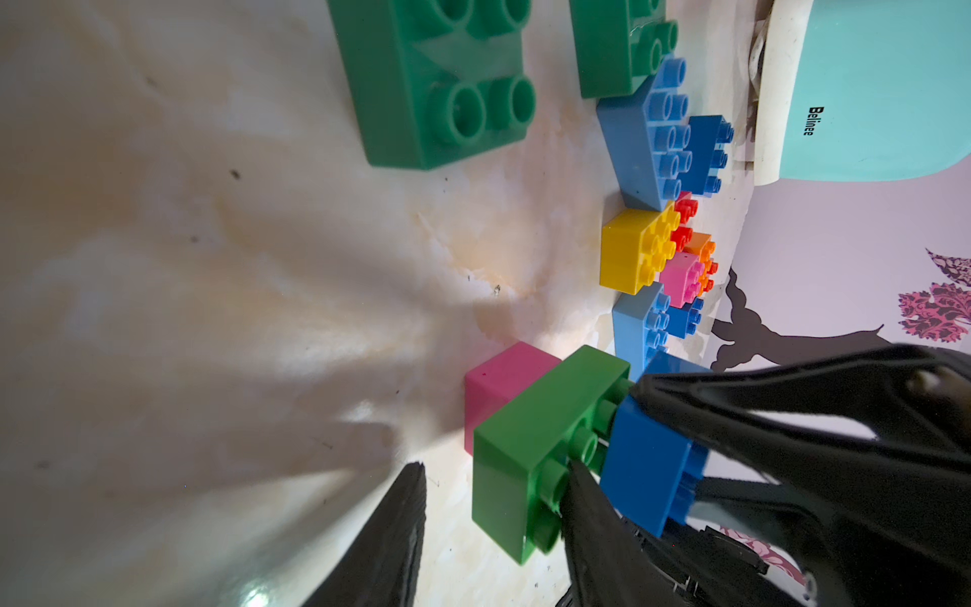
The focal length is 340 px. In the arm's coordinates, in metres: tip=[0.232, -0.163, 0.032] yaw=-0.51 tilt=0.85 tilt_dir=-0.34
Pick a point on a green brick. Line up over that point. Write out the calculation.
Green brick: pixel (529, 415)
Where the gripper would land: (488, 483)
Gap right in the picture ≈ 0.011 m
Gap up in the picture ≈ 0.019 m
Picture right, in the arm's axes = (cos(yaw), sin(yaw)) = (cos(-0.51), sin(-0.51)) = (0.873, -0.488)
Picture up, in the arm's axes = (-sin(yaw), cos(yaw)) = (0.488, 0.873)
Move = gap right × picture right + gap up × picture up = 0.011 × (0.873, -0.488) + 0.019 × (0.488, 0.873) = (0.019, 0.011) m
Goal = tip + move = (0.232, -0.163) + (0.019, 0.011) = (0.251, -0.152) m
Length of the move = √(0.019² + 0.011²) = 0.022 m
Lined up already (within 0.02 m)? 0.022 ≥ 0.02, so no
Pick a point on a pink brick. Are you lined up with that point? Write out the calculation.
Pink brick: pixel (500, 377)
Where the gripper would land: (488, 483)
Gap right in the picture ≈ 0.019 m
Gap up in the picture ≈ 0.019 m
Picture right, in the arm's axes = (cos(yaw), sin(yaw)) = (cos(-0.51), sin(-0.51)) = (0.873, -0.488)
Picture up, in the arm's axes = (-sin(yaw), cos(yaw)) = (0.488, 0.873)
Move = gap right × picture right + gap up × picture up = 0.019 × (0.873, -0.488) + 0.019 × (0.488, 0.873) = (0.026, 0.007) m
Goal = tip + move = (0.232, -0.163) + (0.026, 0.007) = (0.258, -0.156) m
Length of the move = √(0.026² + 0.007²) = 0.027 m
Lined up (within 0.02 m)? 0.027 ≥ 0.02, so no
